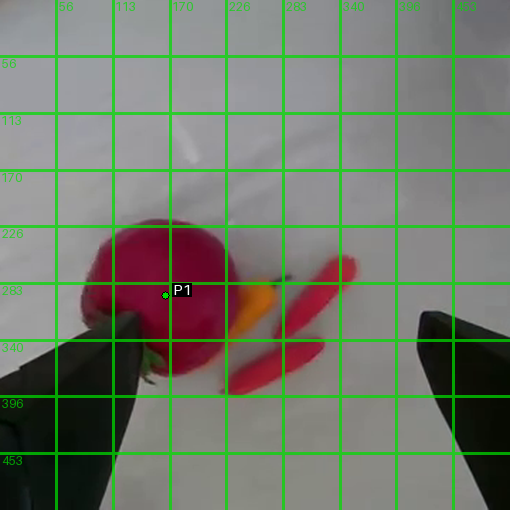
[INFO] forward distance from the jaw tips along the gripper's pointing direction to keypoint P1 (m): 0.062
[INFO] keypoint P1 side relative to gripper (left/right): left
